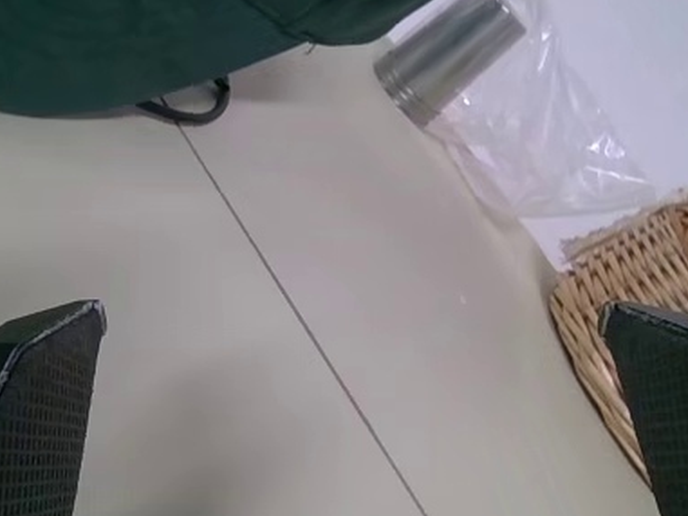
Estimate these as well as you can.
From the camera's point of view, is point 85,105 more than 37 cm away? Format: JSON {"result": false}
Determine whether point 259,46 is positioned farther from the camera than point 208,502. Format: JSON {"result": true}
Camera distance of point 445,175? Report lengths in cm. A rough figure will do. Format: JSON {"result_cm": 52}
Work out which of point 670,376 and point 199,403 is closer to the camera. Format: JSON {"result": "point 670,376"}
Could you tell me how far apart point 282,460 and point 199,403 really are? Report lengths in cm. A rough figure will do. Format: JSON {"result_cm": 3}
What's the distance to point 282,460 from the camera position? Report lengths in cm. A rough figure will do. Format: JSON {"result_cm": 20}
